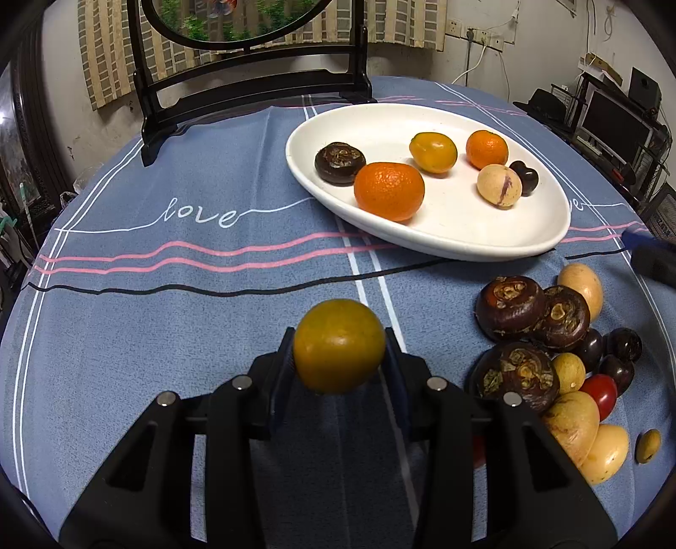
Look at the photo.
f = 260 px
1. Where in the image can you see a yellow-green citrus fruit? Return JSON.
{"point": [339, 346]}
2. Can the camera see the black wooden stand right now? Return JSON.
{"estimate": true}
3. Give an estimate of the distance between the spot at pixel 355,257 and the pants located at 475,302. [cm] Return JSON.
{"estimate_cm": null}
